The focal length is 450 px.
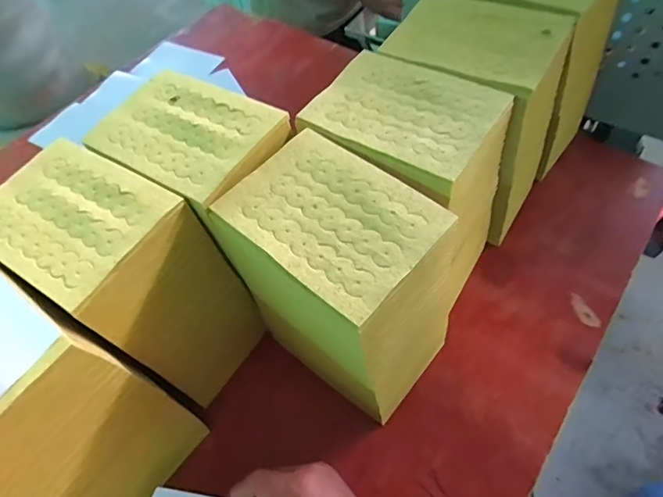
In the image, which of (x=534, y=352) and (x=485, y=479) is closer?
(x=485, y=479)

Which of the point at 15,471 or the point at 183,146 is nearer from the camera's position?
the point at 15,471

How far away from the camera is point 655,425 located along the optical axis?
1.318 metres

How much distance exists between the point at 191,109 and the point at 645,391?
5.140 feet

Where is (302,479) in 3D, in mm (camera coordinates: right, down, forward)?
(-25, 202, 391)

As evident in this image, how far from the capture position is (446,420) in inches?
18.68

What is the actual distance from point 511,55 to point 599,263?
0.305 m

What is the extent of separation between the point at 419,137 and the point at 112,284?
0.271 meters

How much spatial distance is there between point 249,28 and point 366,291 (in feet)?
2.462

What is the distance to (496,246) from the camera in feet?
1.928

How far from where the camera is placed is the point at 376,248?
329 mm

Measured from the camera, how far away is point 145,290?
36.0cm

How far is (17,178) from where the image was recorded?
39.4 centimetres

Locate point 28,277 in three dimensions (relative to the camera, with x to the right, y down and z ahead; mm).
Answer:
(-225, 22, 333)

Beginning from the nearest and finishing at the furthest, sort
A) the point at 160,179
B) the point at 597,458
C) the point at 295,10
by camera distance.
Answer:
the point at 160,179 → the point at 295,10 → the point at 597,458

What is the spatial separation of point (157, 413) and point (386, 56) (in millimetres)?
402

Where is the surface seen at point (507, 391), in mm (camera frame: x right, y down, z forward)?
(193, 158, 492)

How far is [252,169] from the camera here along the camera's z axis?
1.247ft

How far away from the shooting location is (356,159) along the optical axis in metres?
0.374

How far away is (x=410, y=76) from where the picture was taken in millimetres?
427

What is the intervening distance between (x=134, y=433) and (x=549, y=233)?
1.749 ft

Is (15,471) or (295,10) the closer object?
(15,471)

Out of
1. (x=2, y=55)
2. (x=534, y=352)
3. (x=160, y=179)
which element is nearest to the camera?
(x=160, y=179)
